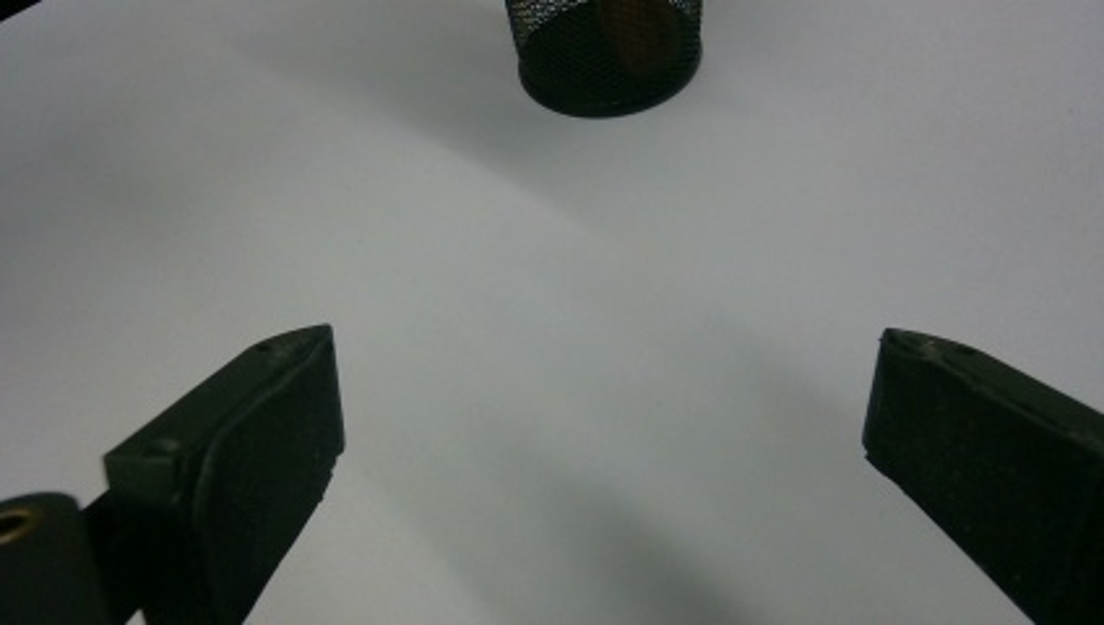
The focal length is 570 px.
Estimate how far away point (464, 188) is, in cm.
22.9
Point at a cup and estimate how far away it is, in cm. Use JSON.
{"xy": [605, 50], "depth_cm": 21.8}
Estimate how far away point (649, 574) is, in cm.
14.4
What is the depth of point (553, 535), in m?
0.152
